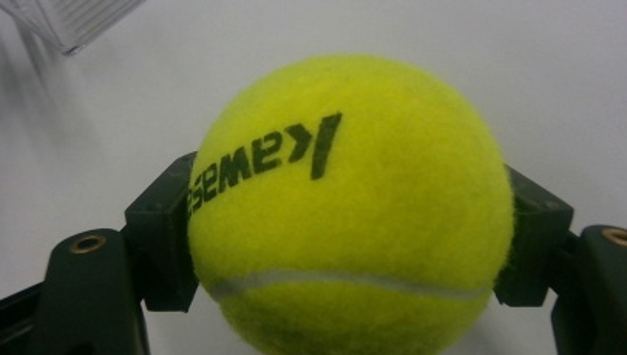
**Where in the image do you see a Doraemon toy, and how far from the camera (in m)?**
There isn't a Doraemon toy in this view.

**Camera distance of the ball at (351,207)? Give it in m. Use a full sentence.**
The image puts the ball at (351,207) at a depth of 0.050 meters.

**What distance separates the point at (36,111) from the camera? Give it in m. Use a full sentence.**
The z-distance from the camera to the point at (36,111) is 0.226 meters.

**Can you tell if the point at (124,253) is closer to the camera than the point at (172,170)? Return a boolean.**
true

